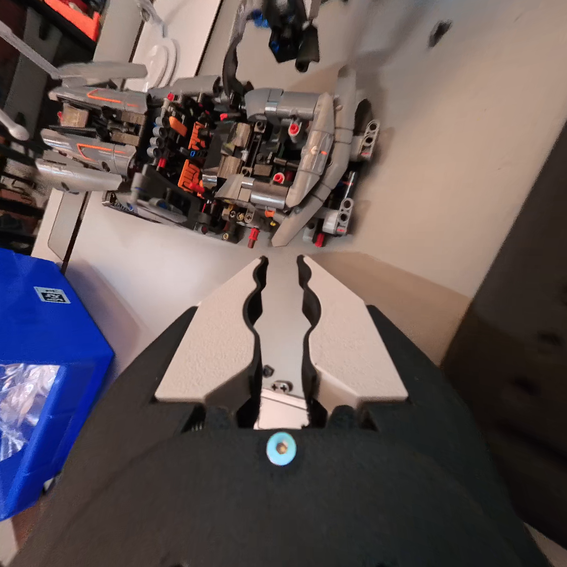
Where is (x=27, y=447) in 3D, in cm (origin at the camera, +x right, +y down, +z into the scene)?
(-26.8, 17.2, 24.9)

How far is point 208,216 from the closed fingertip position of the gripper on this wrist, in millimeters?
70

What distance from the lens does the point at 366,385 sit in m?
0.065

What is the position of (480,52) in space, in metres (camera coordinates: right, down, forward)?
(0.114, -0.134, 0.138)

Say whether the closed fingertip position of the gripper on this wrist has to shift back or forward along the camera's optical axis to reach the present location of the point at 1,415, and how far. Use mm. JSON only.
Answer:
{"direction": "forward", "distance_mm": 178}

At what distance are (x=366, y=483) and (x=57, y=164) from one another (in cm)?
31.4

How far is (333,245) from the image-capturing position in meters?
0.168

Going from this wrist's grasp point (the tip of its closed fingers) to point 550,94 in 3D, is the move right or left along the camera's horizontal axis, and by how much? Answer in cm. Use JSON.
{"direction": "right", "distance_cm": 13.5}

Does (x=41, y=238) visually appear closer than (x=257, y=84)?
No

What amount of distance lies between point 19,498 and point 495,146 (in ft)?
1.718

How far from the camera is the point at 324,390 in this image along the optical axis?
0.069 m

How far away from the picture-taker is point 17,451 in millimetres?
287

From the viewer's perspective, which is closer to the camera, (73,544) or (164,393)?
(73,544)

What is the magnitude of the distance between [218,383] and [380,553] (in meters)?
0.046

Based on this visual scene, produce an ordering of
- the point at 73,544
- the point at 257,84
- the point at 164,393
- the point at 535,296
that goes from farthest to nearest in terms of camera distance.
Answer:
1. the point at 257,84
2. the point at 535,296
3. the point at 164,393
4. the point at 73,544

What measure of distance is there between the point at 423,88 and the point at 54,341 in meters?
0.389

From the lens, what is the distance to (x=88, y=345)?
273 millimetres

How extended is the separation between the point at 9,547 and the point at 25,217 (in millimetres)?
2051

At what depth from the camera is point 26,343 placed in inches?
8.95

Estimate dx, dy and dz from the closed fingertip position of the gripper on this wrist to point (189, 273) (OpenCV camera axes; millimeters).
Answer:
(-95, 6, 89)

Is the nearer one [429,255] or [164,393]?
[164,393]

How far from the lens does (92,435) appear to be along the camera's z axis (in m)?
0.055

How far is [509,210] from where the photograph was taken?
0.123 m

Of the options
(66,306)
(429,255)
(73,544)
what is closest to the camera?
(73,544)

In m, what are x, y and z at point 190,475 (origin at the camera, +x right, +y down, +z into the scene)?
(-0.018, 0.037, 0.045)

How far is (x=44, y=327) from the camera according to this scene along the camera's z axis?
0.260 meters
